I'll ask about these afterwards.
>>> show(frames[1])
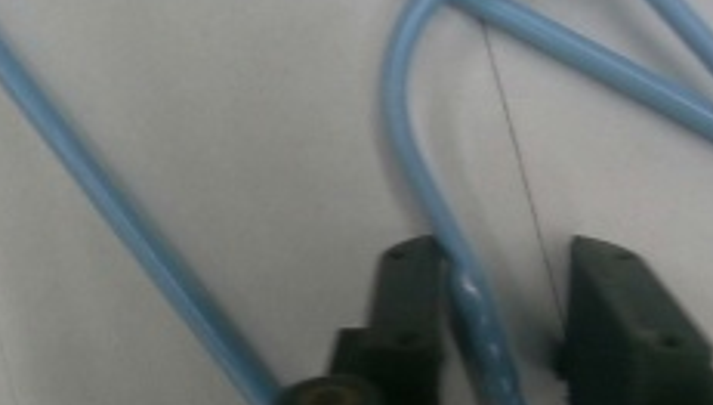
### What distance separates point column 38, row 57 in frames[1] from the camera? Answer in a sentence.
The camera is separated from point column 38, row 57 in frames[1] by 4.8 in.

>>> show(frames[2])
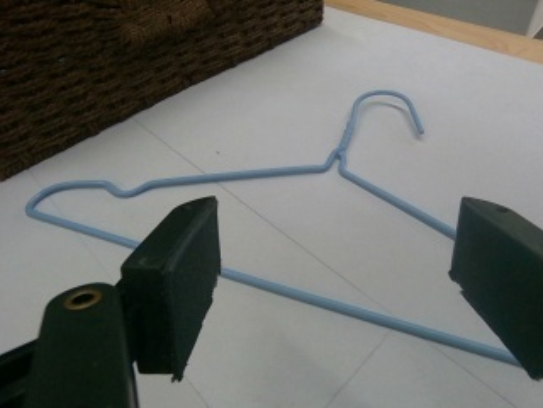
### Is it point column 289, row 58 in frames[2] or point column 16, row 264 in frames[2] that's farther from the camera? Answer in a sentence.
As for point column 289, row 58 in frames[2] and point column 16, row 264 in frames[2], the farther away is point column 289, row 58 in frames[2].

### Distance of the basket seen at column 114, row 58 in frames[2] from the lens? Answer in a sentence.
Judging by eye, the basket seen at column 114, row 58 in frames[2] is 12.3 in from the camera.

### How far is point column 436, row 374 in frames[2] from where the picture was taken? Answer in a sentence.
The camera depth at point column 436, row 374 in frames[2] is 6.5 in.

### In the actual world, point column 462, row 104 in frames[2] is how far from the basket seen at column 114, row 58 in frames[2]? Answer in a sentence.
The segment joining point column 462, row 104 in frames[2] and the basket seen at column 114, row 58 in frames[2] has a length of 11.5 in.

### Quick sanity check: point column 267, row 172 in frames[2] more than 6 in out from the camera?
yep

